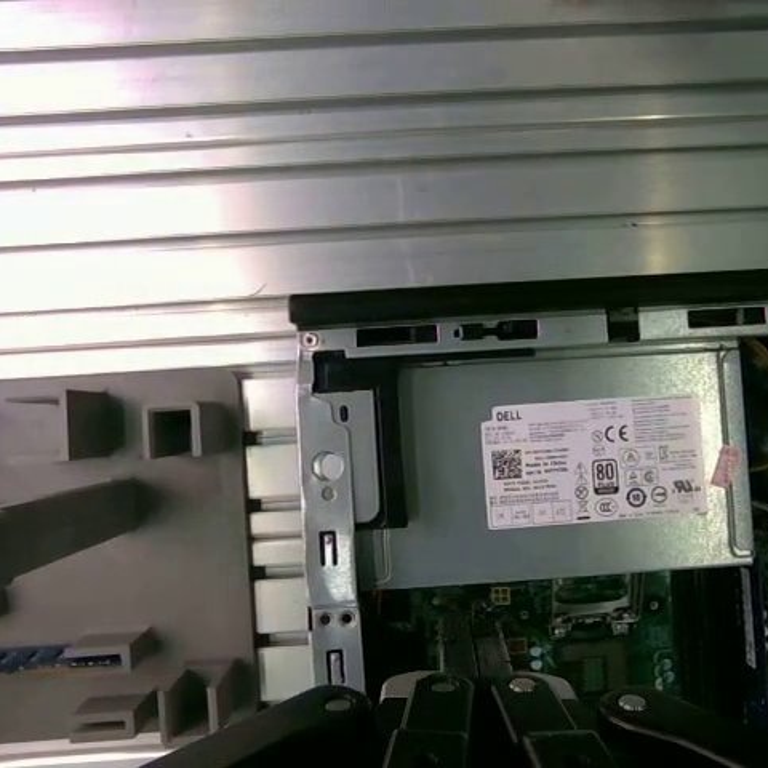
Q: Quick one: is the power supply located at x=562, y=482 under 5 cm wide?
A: no
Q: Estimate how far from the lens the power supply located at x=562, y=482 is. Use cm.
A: 22.0 cm.
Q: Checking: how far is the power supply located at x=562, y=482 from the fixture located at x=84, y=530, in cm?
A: They're about 24.0 cm apart.
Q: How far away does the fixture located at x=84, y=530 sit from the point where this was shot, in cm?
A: Its depth is about 31.2 cm.
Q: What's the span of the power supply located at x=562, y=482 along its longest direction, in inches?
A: Estimated 4.4 in.
